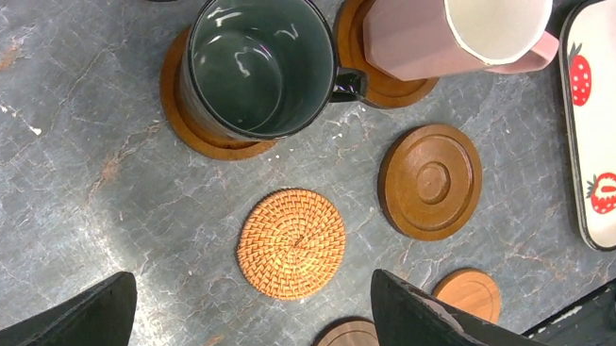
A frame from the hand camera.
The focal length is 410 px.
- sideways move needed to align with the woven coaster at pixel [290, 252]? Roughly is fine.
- 3 cm right
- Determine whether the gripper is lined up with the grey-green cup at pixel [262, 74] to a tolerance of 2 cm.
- No
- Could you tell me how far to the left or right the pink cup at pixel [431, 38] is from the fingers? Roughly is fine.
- 11 cm right
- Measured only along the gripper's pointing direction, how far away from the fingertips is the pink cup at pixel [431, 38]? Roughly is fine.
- 17 cm
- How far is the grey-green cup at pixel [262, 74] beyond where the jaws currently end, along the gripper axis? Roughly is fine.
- 21 cm
